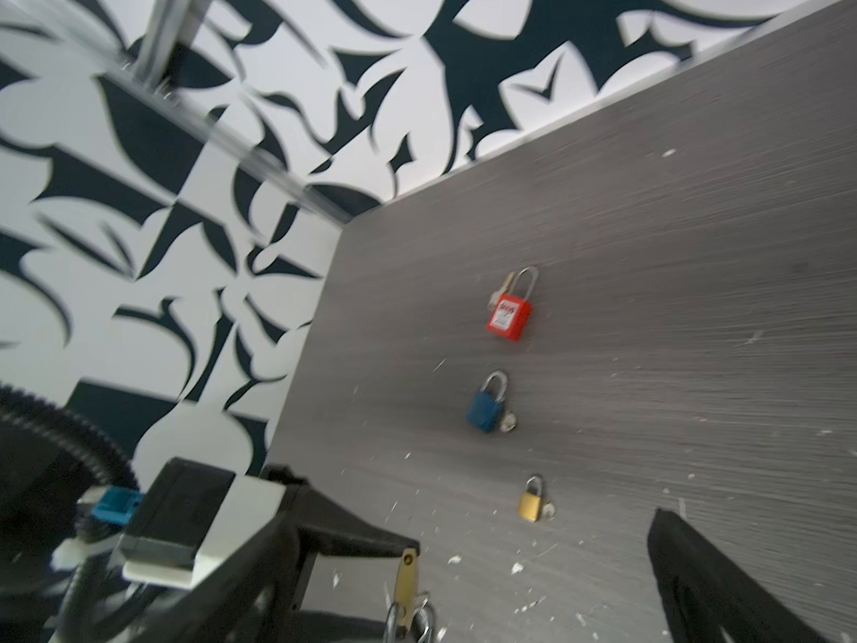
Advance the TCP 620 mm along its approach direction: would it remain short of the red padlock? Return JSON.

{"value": false}

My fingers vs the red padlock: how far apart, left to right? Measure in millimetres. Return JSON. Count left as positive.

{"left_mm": -46}

